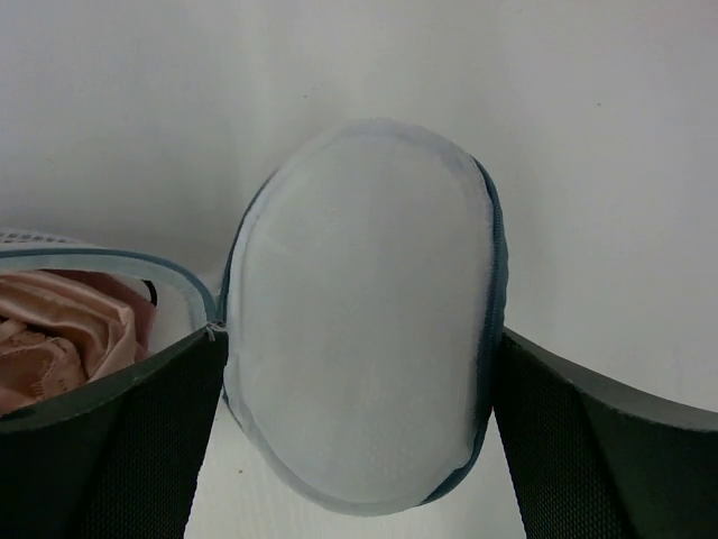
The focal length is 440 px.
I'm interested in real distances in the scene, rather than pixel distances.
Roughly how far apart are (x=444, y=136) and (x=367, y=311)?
0.19 m

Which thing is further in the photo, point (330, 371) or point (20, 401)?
point (20, 401)

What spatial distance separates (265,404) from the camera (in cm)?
13.7

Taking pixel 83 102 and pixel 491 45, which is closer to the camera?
pixel 83 102

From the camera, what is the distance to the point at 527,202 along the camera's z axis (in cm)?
29.8

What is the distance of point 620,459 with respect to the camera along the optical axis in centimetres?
7.1

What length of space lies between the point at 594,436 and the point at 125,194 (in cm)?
27.0

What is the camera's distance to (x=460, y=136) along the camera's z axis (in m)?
0.29

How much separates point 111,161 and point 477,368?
0.24 meters

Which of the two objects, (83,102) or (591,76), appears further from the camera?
(591,76)

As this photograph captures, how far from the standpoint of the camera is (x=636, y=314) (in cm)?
30.6

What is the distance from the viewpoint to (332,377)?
0.14 metres

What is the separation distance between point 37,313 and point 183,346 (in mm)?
148

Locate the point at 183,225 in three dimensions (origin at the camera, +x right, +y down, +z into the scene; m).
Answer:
(-0.106, -0.028, 0.267)

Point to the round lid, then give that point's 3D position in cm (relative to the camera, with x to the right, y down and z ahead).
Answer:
(359, 314), at (0.1, 1.4, 13.5)

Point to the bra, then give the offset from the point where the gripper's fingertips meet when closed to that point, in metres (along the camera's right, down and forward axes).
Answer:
[45,337], offset (-0.156, 0.013, 0.071)

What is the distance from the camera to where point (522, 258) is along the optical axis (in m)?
0.30

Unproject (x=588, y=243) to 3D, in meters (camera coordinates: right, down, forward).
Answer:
(0.161, -0.019, 0.303)

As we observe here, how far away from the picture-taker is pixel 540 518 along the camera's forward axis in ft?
0.34
